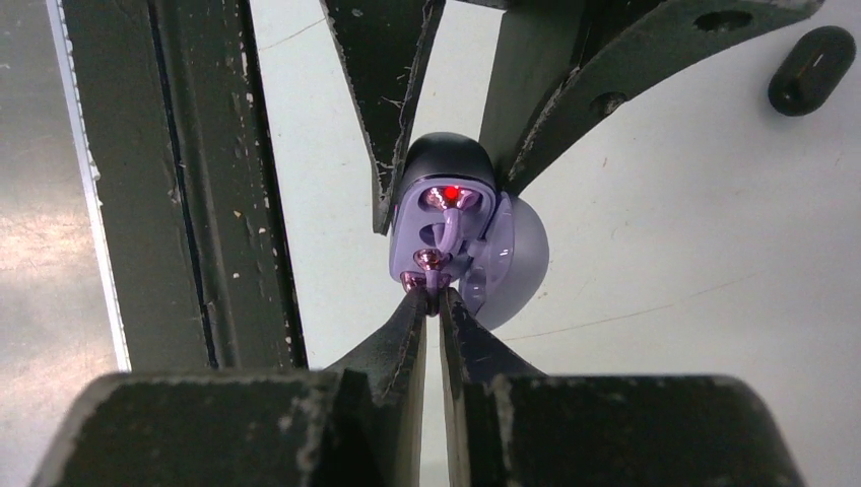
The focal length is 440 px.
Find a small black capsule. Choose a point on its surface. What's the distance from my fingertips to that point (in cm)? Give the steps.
Where the fingertips would meet: at (432, 295), depth ≈ 14.9 cm
Small black capsule: at (809, 68), depth ≈ 30.6 cm
Forward = object depth - fingertip depth = 30.6 - 14.9 = 15.7 cm
Right of the fingertips ≈ 26.6 cm
Down from the fingertips ≈ -14.2 cm
Total distance = √(forward² + right² + down²) = √(15.7² + 26.6² + (-14.2)²) = 34.0 cm
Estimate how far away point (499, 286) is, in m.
0.12
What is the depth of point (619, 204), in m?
0.33
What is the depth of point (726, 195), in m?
0.33
